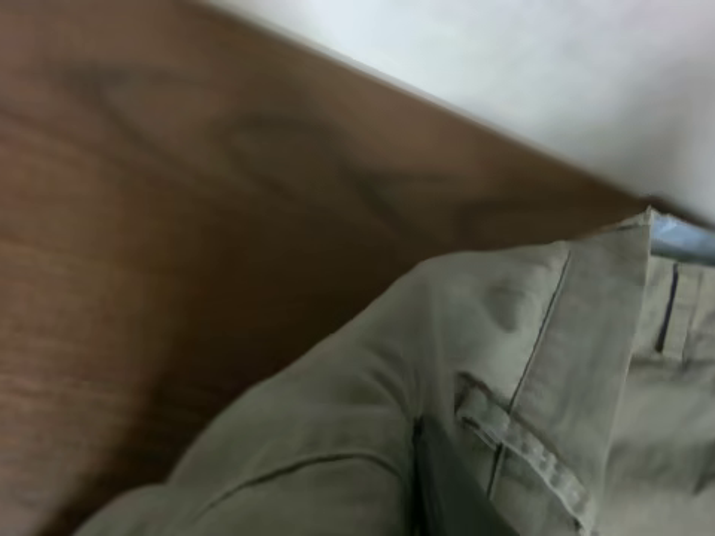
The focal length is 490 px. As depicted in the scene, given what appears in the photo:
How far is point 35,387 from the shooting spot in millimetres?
272

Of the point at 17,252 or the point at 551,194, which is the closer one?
the point at 17,252

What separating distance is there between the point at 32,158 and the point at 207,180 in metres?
0.096

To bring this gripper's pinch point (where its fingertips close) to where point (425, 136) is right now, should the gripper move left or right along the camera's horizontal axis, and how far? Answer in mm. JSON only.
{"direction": "right", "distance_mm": 51}

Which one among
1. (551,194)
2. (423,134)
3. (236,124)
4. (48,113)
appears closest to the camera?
(48,113)

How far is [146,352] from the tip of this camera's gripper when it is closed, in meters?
0.241

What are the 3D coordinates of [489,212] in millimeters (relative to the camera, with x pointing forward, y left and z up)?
(426, -119, 50)

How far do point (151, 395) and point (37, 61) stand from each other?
21.3 cm

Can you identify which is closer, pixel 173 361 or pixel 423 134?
pixel 173 361

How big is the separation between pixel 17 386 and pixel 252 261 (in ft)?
0.465

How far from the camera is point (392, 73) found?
408 mm

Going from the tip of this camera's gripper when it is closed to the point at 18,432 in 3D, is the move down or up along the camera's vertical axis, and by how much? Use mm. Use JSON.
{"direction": "down", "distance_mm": 51}

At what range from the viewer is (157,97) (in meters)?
0.334

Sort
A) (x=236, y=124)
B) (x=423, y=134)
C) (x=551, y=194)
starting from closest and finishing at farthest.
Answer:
1. (x=236, y=124)
2. (x=423, y=134)
3. (x=551, y=194)

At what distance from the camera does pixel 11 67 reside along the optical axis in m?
0.304

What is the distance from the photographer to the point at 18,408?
26.7cm

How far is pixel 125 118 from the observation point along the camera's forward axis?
1.058 feet

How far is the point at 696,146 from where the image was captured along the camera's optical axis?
16.71 inches

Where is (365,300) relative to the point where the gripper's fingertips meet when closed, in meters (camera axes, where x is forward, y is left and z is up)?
(0.266, 0.001, 0.010)

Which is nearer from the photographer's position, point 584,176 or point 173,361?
point 173,361

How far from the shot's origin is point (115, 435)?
0.921 ft

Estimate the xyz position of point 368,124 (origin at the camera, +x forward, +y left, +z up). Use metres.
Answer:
(0.397, -0.010, 0.118)

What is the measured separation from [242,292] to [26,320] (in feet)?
0.376

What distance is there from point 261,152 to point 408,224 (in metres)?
0.125

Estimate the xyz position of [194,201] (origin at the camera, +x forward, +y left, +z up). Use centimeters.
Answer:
(32.7, 10.5, 4.3)

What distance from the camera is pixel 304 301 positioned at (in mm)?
342

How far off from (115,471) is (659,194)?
56.1cm
